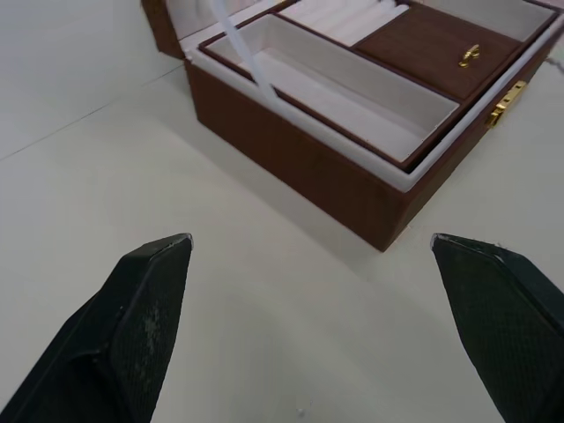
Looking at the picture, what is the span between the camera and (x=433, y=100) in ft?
0.640

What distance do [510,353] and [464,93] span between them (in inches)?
6.52

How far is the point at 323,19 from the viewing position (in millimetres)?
246

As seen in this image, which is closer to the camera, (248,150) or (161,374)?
(161,374)

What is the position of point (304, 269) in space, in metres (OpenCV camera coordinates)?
(0.012, 0.033, 0.201)

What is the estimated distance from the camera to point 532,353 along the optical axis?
2.46 inches

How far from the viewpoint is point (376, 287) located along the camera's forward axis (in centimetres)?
19.3

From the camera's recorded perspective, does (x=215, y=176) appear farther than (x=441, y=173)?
Yes

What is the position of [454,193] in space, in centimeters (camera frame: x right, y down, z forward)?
(11.4, -1.3, 23.1)

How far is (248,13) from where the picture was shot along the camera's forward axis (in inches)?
9.85

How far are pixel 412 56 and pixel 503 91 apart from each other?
0.186 feet

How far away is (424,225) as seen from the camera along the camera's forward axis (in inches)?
8.52

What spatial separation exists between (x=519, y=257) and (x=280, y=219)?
0.516ft

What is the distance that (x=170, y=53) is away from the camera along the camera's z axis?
22.8 cm

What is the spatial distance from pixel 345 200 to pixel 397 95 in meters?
0.075

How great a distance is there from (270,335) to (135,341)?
0.120 metres

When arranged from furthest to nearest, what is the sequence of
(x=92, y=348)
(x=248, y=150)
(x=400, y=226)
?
(x=248, y=150) > (x=400, y=226) > (x=92, y=348)

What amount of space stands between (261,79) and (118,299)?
0.522ft

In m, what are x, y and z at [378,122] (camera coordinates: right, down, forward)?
(0.059, -0.056, 0.218)

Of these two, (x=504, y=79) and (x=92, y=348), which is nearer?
(x=92, y=348)

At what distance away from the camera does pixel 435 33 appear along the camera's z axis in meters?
0.228

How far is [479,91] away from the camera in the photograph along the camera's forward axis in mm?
194

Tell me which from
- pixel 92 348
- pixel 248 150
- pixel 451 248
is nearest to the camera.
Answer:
pixel 92 348
